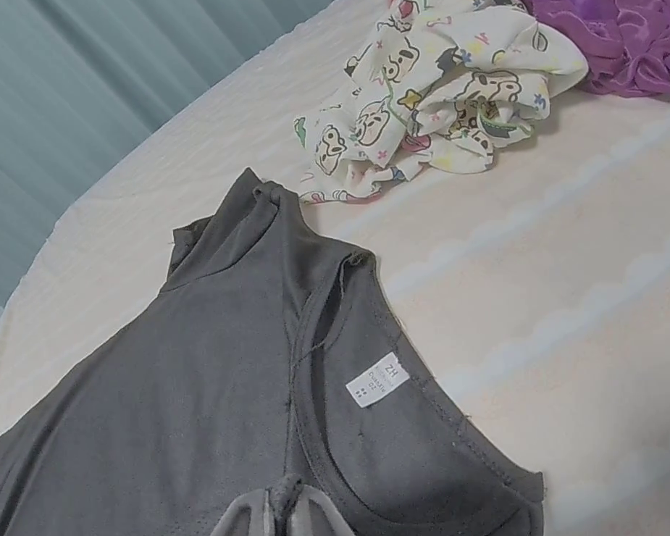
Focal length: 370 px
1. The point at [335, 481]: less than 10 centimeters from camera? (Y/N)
N.
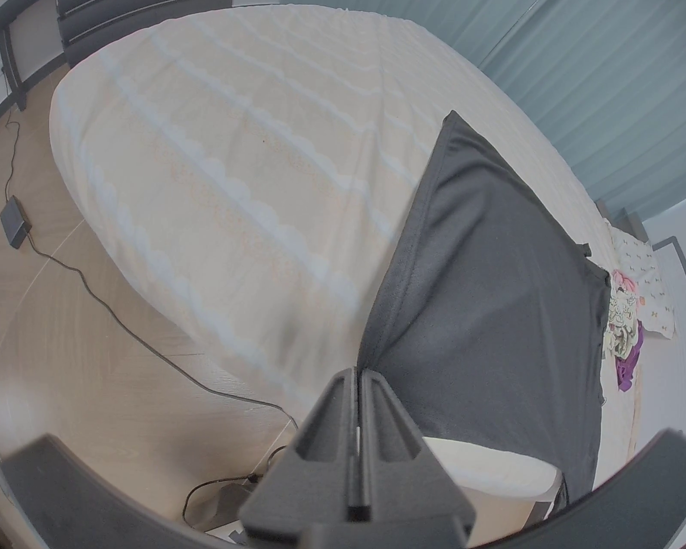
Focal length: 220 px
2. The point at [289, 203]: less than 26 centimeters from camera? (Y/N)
Y.
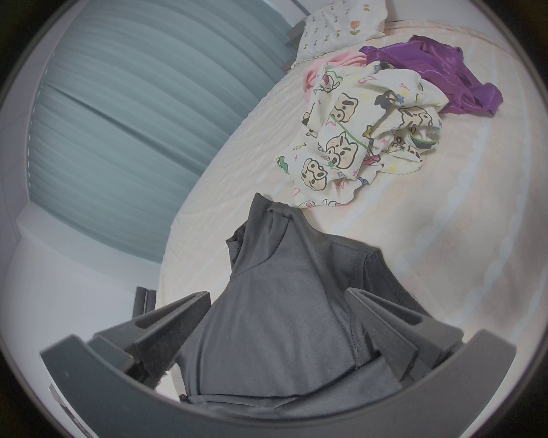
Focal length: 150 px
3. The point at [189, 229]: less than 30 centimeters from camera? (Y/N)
N.
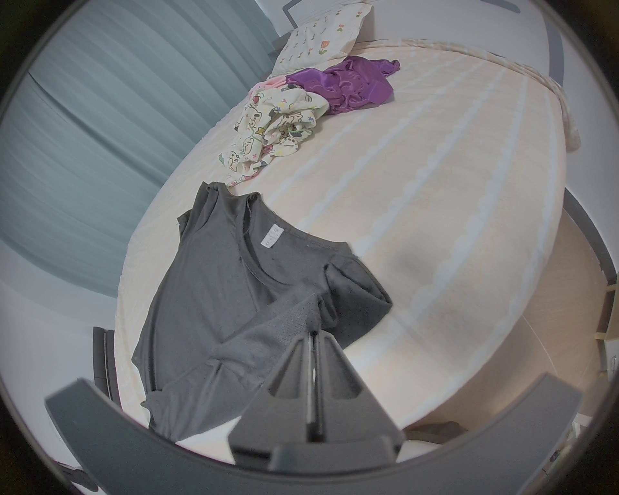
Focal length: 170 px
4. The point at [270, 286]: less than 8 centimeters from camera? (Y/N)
N.
